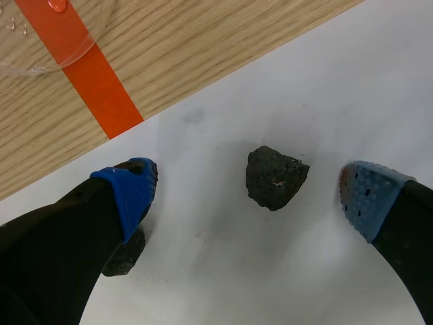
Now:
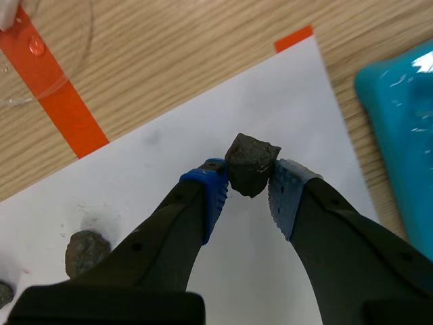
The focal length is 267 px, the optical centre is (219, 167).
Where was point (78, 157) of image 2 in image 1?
[108, 137]
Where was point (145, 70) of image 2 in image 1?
[188, 28]
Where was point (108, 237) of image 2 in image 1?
[142, 228]
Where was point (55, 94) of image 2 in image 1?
[80, 61]
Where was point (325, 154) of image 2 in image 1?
[420, 140]
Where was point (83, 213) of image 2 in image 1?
hidden
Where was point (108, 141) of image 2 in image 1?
[142, 119]
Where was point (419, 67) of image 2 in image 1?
out of view
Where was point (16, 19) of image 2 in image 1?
out of view
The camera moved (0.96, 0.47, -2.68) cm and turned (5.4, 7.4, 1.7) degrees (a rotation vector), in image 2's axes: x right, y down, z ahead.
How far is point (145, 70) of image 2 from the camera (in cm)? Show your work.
Match in image 1: (188, 28)
Lens distortion: small
With the camera's turn undone = (188, 28) rotated by (-5.4, -7.4, -1.7) degrees = (151, 57)
Shift in y = 57 - 70 = -13 px
Pixels from centre = 57 - 167 = -110 px
Depth = (focal length × move down - pixels from centre × move ahead) / shift = (267 × 0.47 - (-110) × (-2.68)) / (-13) = (125.49 - 294.8) / (-13) = -169.31 / (-13) = 13.0 cm
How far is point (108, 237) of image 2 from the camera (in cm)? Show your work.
Match in image 1: (142, 228)
Lens distortion: small
With the camera's turn undone = (142, 228) rotated by (-5.4, -7.4, -1.7) degrees = (103, 262)
Shift in y = 262 - 237 = 25 px
Pixels from centre = 262 - 167 = 95 px
Depth = (focal length × move down - pixels from centre × move ahead) / shift = (267 × 0.47 - 95 × (-2.68)) / 25 = (125.49 - (-254.6)) / 25 = 380.09 / 25 = 15.2 cm
